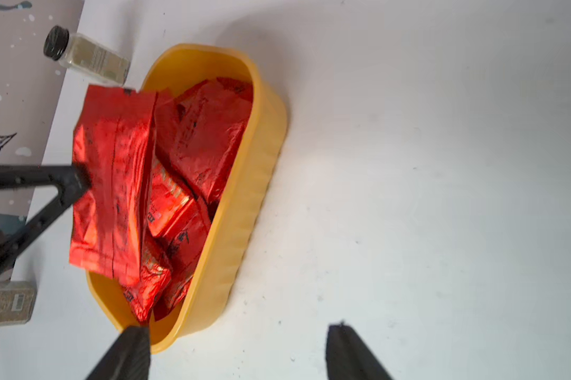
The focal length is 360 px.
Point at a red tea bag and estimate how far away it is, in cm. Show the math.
Position in the image: (114, 133)
Endpoints: (103, 274), (118, 88)
Size in pixels = sqrt((118 - 103)**2 + (274 - 88)**2) = 187 px
Real size ~ 10.4 cm
Depth = focal length * real size / size in pixels = 360 * 10.4 / 187 = 20.0 cm
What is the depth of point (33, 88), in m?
0.698
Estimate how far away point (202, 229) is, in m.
0.311
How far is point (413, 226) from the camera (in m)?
0.240
